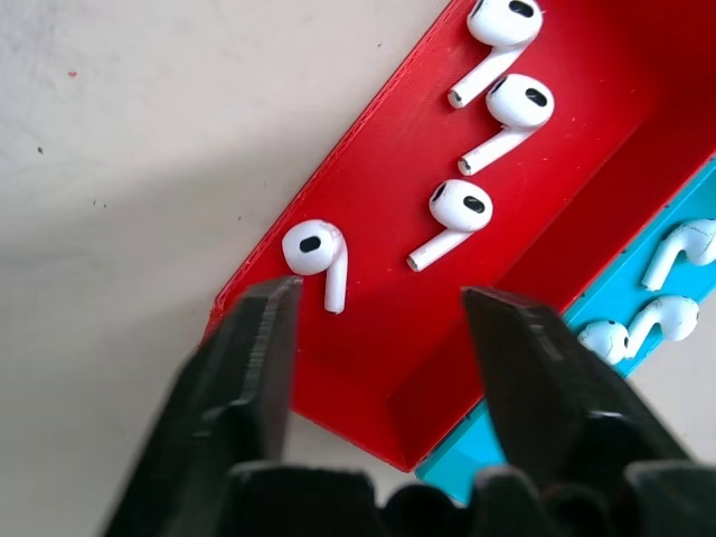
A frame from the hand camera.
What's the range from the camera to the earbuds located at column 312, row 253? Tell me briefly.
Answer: I'd say 5.2 in.
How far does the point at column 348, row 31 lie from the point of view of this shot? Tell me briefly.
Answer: Approximately 4.8 in.
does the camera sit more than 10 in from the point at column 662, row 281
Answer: No.
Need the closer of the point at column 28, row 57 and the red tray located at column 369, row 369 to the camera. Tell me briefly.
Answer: That would be the point at column 28, row 57.
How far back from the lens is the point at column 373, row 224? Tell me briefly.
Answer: Maybe 5.5 in.
